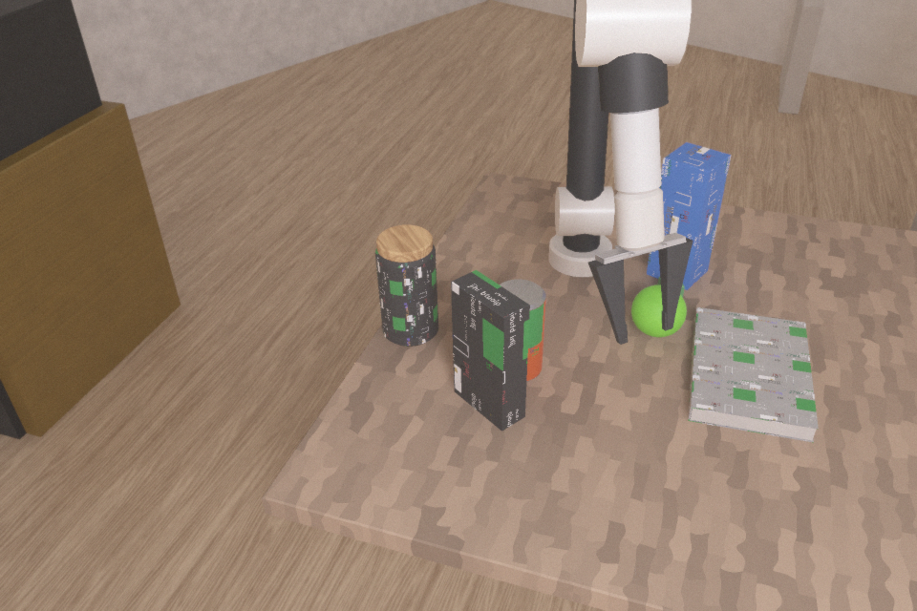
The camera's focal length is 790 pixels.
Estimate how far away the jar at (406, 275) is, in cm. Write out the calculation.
Actual size ≈ 16.4 cm
Edge pixels: (403, 225), (411, 346)
Size in the image = √((411 - 403)² + (346 - 225)²) = 121 px
Distance from the camera = focal length × actual size / size in the image = 790 × 16.4 / 121 = 107.1 cm
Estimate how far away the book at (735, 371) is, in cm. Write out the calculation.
Actual size ≈ 14.4 cm
Edge pixels: (692, 366), (812, 382)
Size in the image = √((812 - 692)² + (382 - 366)²) = 121 px
Distance from the camera = focal length × actual size / size in the image = 790 × 14.4 / 121 = 94.0 cm
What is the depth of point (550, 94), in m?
3.95
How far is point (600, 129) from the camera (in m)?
1.11
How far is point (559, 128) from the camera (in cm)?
360.8
